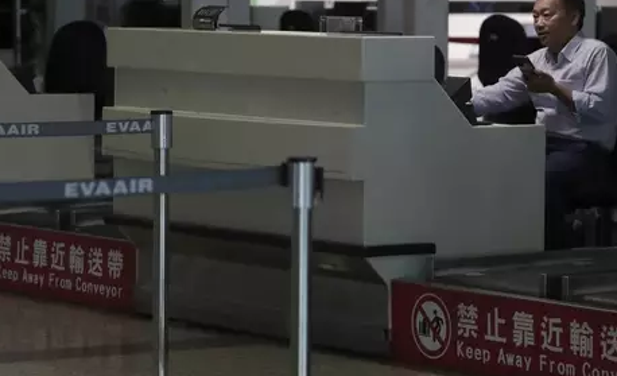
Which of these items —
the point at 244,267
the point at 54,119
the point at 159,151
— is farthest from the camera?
the point at 54,119

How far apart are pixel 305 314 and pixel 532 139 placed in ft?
10.1

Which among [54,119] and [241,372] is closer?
[241,372]

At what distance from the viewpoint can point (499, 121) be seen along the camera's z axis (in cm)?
943

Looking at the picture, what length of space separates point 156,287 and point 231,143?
145 centimetres

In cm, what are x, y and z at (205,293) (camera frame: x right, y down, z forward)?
(-43, 44, 835)

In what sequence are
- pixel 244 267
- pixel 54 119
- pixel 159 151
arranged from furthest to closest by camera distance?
1. pixel 54 119
2. pixel 244 267
3. pixel 159 151

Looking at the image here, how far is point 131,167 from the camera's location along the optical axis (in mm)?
8805

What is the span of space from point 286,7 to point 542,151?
922cm

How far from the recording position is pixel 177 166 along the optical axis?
8.41 m

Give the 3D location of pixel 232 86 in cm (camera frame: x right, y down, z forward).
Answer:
(-31, -41, 811)

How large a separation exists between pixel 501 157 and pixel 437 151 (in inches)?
13.7

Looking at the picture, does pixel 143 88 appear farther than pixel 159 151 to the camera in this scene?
Yes

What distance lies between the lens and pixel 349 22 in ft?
25.8

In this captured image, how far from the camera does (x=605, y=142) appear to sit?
8748 millimetres

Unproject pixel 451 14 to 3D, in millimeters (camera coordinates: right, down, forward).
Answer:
(1480, -1792, 20516)

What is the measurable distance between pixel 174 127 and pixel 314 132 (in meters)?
0.93

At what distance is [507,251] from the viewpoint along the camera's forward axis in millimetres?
7967

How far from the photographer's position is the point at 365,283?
7.56 meters

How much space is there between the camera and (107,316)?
28.4 feet

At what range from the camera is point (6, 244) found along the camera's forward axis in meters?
9.37

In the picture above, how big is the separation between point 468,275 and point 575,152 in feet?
4.60
